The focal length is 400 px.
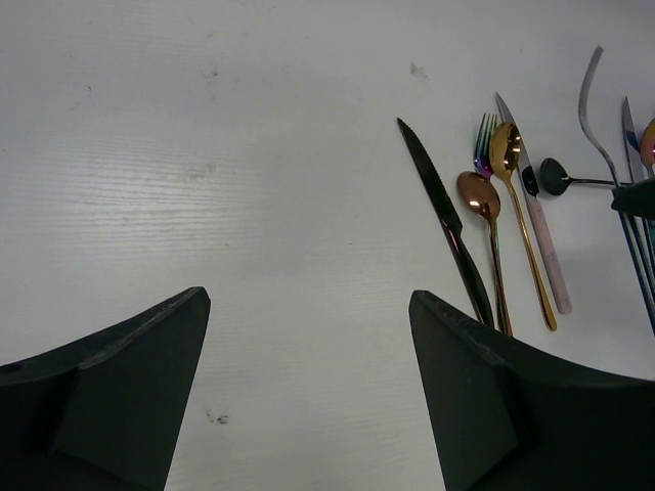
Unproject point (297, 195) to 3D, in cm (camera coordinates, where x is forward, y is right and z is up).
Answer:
(33.4, -2.2, 4.6)

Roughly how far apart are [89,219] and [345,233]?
0.641 ft

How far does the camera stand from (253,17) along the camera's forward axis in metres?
0.347

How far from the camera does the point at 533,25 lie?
0.443 meters

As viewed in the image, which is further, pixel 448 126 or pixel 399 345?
pixel 448 126

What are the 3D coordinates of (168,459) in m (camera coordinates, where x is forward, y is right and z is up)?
(0.115, -0.045, -0.061)

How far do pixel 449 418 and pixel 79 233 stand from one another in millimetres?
279

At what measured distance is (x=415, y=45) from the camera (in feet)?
1.285

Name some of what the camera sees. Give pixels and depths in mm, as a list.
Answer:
- black knife (442, 220): 367 mm

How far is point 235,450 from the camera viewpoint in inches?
11.43

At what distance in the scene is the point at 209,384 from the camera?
0.958 ft

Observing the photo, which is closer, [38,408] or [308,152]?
[38,408]

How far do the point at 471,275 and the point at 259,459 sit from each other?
0.236 meters

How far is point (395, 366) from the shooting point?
33.5 cm

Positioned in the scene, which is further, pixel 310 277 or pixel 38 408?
pixel 310 277

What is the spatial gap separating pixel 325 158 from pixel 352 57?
4.13 inches

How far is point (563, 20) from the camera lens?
1.500 feet

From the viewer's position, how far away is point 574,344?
391mm
